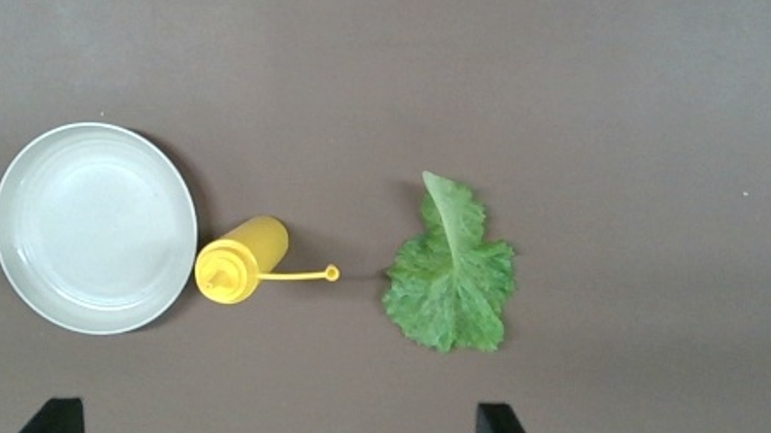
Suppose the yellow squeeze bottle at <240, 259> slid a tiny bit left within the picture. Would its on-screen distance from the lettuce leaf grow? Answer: yes
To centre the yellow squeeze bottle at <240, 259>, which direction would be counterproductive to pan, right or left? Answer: right
